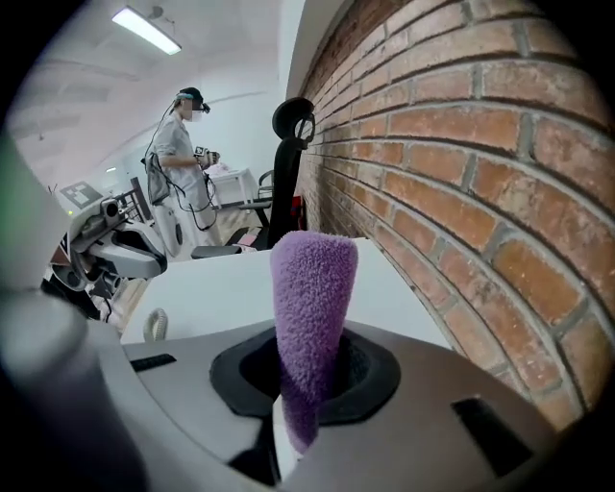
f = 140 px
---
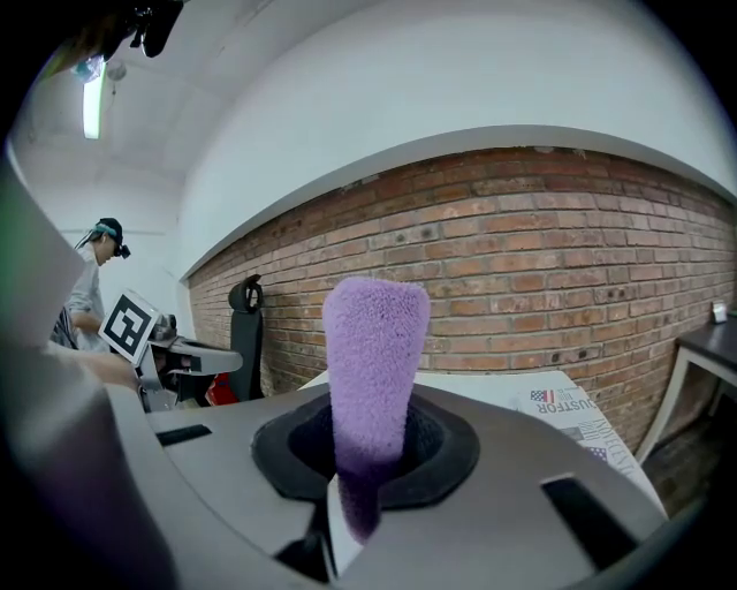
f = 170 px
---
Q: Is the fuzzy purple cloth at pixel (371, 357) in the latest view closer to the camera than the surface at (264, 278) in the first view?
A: Yes
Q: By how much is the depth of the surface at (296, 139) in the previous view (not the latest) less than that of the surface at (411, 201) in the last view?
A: 10.3cm
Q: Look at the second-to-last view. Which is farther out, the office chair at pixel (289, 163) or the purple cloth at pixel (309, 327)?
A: The office chair
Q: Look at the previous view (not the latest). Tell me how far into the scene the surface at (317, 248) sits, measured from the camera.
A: ~7.1cm
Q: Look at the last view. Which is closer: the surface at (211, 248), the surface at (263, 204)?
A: The surface at (263, 204)
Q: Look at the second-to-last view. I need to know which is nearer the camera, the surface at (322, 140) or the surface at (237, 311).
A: The surface at (237, 311)
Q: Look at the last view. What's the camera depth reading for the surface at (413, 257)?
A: ~53.7cm
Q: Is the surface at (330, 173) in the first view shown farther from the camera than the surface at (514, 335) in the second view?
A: Yes
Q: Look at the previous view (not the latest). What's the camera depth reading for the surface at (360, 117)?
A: ~30.1cm
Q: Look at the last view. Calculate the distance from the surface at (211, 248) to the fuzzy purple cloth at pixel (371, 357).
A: ~145.8cm
